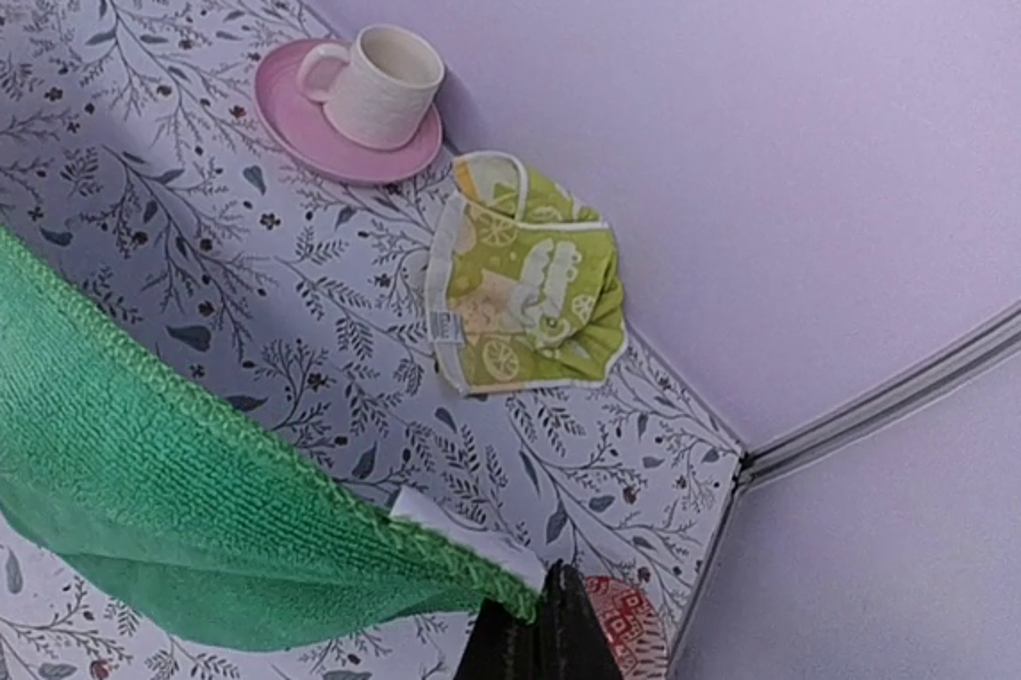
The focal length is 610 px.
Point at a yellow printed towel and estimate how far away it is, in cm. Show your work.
Pixel: (523, 290)
Opposite edges: (514, 157), (531, 388)
Apparent span = √((531 - 514)² + (388 - 157)²) = 232 px
Actual span ≈ 21.7 cm
Depth = focal length · actual span / apparent span = 610 · 21.7 / 232 = 57.1 cm
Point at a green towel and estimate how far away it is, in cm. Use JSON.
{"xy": [156, 464], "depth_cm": 9.2}
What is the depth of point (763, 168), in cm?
51.8
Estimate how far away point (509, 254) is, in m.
0.598
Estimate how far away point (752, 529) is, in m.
0.578
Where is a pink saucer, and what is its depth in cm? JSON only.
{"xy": [295, 120], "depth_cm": 53.0}
